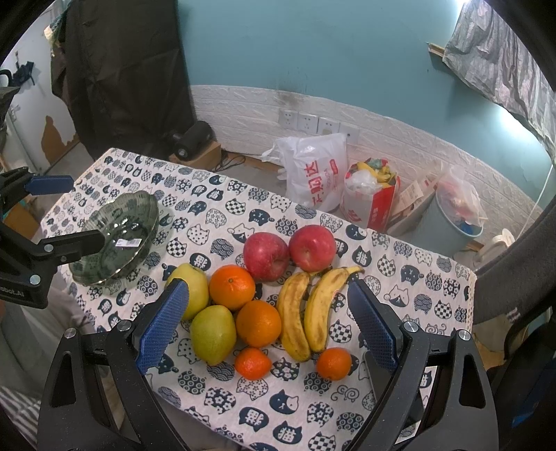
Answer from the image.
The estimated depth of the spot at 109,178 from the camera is 535 millimeters.
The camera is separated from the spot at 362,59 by 495 millimeters.
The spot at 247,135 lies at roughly 976 millimeters from the camera.
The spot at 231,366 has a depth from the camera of 252 millimeters.
